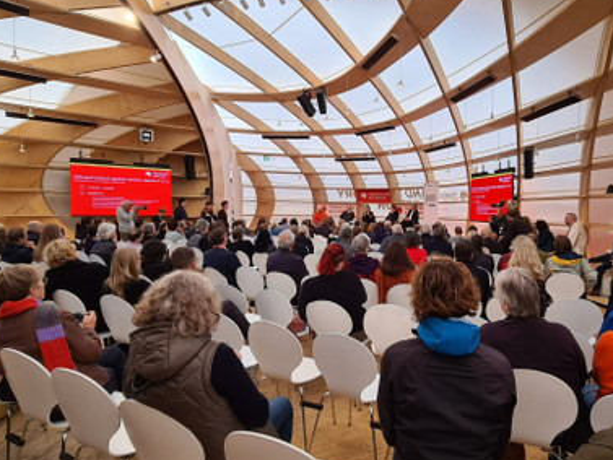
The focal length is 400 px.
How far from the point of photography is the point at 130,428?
5.70ft

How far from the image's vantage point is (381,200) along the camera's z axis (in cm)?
1859

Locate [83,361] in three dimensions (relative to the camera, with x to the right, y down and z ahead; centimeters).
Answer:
(-133, 81, 262)

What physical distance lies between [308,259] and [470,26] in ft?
20.1

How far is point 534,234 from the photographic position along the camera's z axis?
617 centimetres

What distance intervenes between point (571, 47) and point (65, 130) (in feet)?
50.1

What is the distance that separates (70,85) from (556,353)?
14350 mm

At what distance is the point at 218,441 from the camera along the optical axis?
5.46 ft

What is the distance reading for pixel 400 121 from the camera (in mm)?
12780

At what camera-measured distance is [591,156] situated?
310 inches

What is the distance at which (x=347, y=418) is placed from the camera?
315 centimetres

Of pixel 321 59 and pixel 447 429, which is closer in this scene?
pixel 447 429

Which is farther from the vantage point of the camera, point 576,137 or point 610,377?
point 576,137

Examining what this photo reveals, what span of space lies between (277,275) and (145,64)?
9.18 metres

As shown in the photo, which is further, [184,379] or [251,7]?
[251,7]

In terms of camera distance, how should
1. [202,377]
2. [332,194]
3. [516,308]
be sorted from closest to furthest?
1. [202,377]
2. [516,308]
3. [332,194]

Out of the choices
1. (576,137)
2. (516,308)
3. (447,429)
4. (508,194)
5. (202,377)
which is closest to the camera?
(447,429)

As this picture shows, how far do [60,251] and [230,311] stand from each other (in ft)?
5.75

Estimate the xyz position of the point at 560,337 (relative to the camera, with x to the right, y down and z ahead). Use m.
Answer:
(1.31, 0.56, 1.88)

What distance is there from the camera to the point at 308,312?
138 inches

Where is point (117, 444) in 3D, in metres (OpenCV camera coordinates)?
(-0.91, 1.06, 2.10)

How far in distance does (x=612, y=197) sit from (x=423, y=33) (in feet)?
17.3

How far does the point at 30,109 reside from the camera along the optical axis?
1207 cm
